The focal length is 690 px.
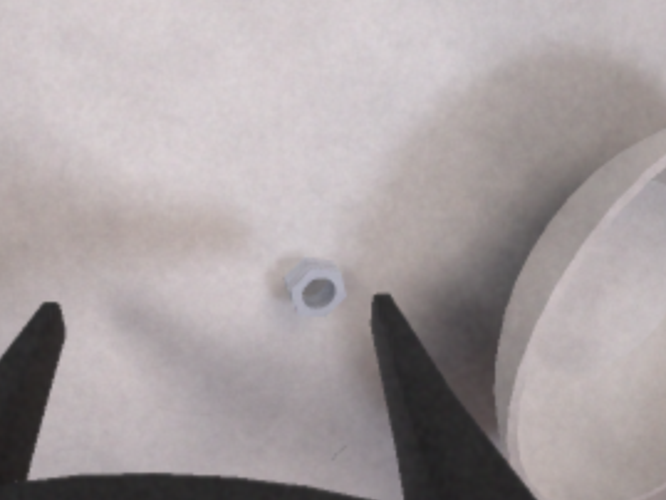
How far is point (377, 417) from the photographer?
0.661ft

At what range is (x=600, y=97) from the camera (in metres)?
0.18

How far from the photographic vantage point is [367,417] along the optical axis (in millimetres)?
200

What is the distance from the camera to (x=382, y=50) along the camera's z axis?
154 millimetres

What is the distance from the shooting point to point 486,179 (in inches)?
7.02

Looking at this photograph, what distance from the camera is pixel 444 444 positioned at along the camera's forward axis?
0.10 metres

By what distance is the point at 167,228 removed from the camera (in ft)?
0.51
